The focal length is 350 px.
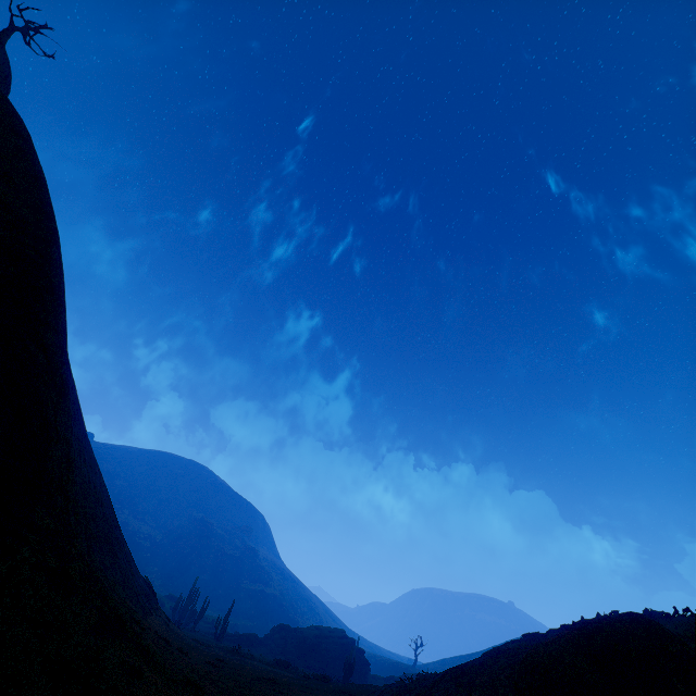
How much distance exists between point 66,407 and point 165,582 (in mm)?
85782

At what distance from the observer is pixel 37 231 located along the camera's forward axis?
9750mm

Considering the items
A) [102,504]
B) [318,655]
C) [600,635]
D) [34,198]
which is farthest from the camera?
[318,655]

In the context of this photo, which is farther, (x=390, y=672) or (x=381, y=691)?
(x=390, y=672)

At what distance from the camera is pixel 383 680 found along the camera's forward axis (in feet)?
167

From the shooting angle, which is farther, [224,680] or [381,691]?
[381,691]

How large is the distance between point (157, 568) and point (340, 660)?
171 ft

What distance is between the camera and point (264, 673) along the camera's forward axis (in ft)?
58.5

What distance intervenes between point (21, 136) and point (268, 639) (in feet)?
199

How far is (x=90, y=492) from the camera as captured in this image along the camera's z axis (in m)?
15.7

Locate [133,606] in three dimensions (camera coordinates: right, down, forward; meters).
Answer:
(-8.23, 9.90, 13.34)

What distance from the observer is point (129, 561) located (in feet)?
68.7

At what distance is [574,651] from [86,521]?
52.4 feet

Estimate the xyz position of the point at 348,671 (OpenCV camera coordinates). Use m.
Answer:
(0.05, 31.81, 34.22)

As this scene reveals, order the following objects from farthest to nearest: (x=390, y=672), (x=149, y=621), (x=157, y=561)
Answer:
1. (x=157, y=561)
2. (x=390, y=672)
3. (x=149, y=621)

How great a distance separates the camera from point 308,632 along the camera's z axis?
4688 cm

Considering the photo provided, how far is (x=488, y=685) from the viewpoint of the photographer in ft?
34.6

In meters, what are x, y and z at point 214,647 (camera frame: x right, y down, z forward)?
(-10.02, 22.55, 26.19)

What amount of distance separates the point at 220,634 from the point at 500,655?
126 ft

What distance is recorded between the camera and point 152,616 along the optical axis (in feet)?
59.8

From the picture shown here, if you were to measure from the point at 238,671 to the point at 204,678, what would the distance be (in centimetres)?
697

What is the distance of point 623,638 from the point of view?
6.77 meters

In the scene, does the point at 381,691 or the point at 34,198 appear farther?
the point at 381,691
